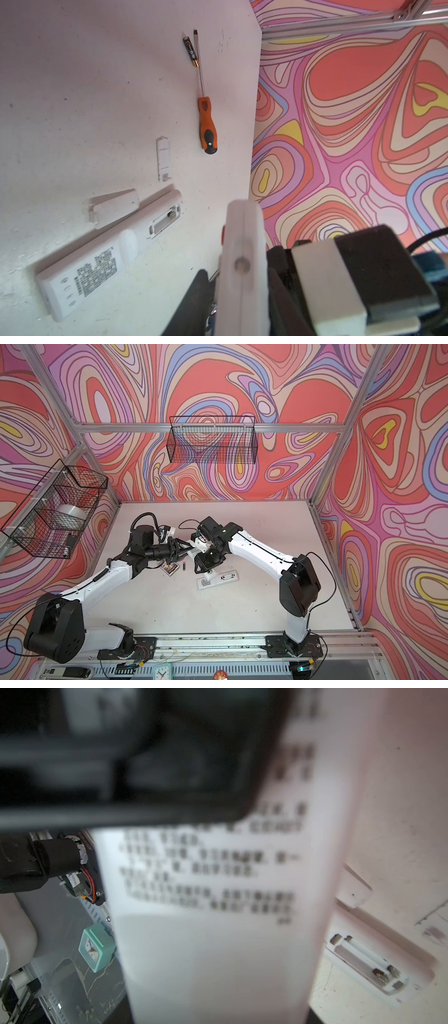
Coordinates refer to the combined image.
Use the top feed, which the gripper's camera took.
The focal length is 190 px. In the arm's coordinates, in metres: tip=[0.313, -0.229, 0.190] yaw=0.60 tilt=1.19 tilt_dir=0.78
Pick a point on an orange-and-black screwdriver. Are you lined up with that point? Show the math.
Orange-and-black screwdriver: at (207, 126)
Going straight down, the gripper lands at: (25, 212)
Gap right in the image ≈ 0.260 m
Gap up in the image ≈ 0.043 m
Image right, in the arm's axes = (cos(yaw), sin(yaw)) = (cos(0.60), sin(0.60)) = (0.825, 0.565)
Image up, in the arm's axes = (-sin(yaw), cos(yaw)) = (-0.565, 0.825)
Move = gap right × image right + gap up × image up = 0.260 × (0.825, 0.565) + 0.043 × (-0.565, 0.825) = (0.190, 0.182) m
Goal = tip + move = (0.313, -0.229) + (0.190, 0.182) = (0.503, -0.047) m
Length of the move = √(0.190² + 0.182²) = 0.263 m
Lined up (within 0.02 m)? 0.263 ≥ 0.02, so no
